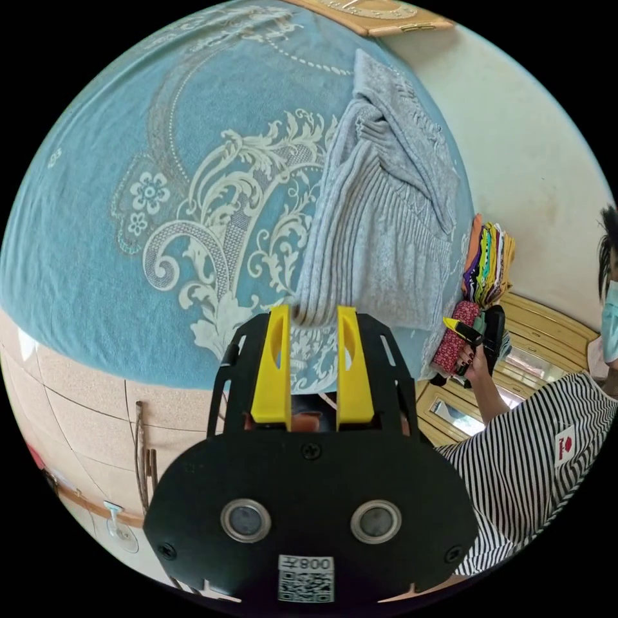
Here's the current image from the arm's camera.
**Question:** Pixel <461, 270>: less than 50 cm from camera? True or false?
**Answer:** False

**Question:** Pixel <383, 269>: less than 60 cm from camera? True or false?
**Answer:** True

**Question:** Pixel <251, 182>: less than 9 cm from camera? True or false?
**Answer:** False

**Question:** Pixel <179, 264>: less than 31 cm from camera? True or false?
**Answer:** True

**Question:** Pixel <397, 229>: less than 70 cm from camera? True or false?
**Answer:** True

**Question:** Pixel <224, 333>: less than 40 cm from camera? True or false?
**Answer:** True

